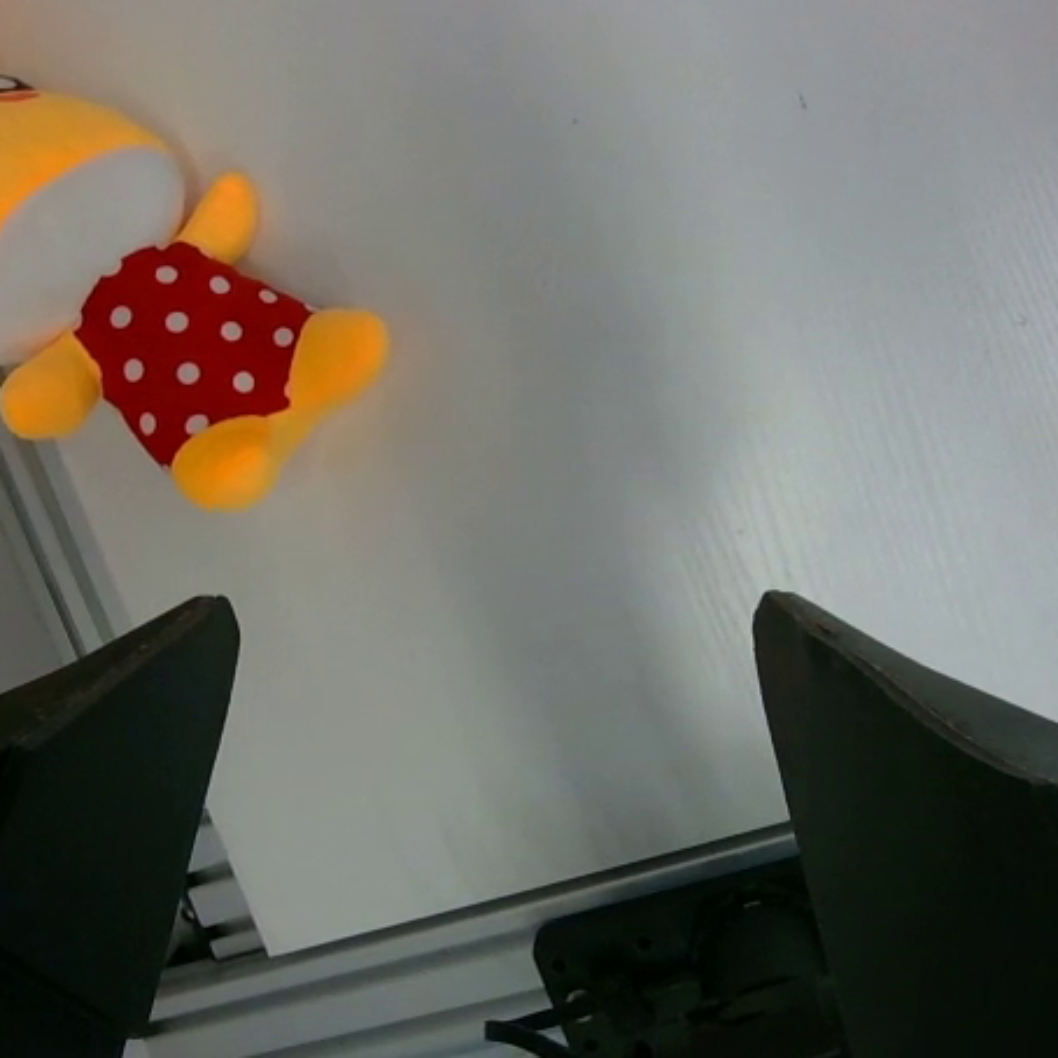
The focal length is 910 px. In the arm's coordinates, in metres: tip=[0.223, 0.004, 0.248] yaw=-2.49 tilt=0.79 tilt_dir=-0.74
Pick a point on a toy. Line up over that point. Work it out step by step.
Toy: at (31, 231)
Going straight down, the gripper lands at: (597, 493)
Offset right in the image ≈ -0.189 m
Offset up in the image ≈ 0.097 m
Image right, in the arm's axes = (cos(yaw), sin(yaw)) = (cos(-2.49), sin(-2.49)) = (-0.795, -0.606)
Image up, in the arm's axes = (-sin(yaw), cos(yaw)) = (0.606, -0.795)
Move = offset right × image right + offset up × image up = -0.189 × (-0.795, -0.606) + 0.097 × (0.606, -0.795) = (0.209, 0.037) m
Target = tip + move = (0.223, 0.004) + (0.209, 0.037) = (0.432, 0.041) m
Distance to move = √(0.209² + 0.037²) = 0.212 m
Lined up before the move (within 0.02 m)? 0.212 ≥ 0.02, so no
